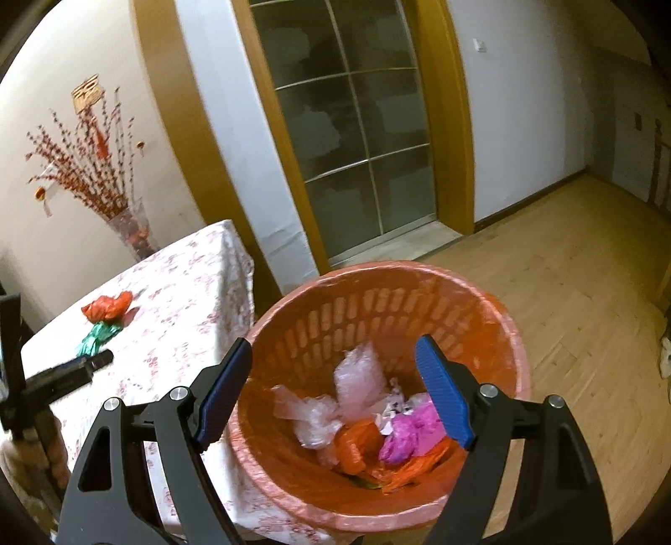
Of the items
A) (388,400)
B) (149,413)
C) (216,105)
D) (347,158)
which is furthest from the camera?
(347,158)

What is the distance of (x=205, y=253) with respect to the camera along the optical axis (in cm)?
45.9

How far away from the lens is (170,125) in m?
0.678

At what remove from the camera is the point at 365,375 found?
328 millimetres

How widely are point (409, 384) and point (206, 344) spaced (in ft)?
1.078

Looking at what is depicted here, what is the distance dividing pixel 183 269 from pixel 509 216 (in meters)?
2.057

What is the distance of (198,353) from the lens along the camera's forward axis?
0.256 m

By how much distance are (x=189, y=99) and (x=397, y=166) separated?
1.194 metres

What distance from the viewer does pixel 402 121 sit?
4.264 feet

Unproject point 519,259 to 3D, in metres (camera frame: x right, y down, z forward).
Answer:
(1.104, -0.078, 1.262)

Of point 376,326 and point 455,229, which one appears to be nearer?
point 376,326

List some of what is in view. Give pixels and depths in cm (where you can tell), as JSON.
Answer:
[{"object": "orange basket", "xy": [482, 294], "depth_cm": 23.6}, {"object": "wooden floor", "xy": [566, 273]}, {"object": "pink bag", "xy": [415, 432], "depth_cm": 30.2}, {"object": "clear bag", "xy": [361, 373]}, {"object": "orange bag", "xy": [107, 306]}, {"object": "glass door", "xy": [357, 147]}]

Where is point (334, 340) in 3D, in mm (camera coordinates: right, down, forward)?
(-1, 95, 358)

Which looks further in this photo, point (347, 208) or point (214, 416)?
point (347, 208)

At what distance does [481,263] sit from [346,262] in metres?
0.824

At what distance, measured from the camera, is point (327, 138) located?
1.217 meters

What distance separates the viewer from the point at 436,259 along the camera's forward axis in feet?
4.751

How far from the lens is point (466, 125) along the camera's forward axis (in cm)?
110.3
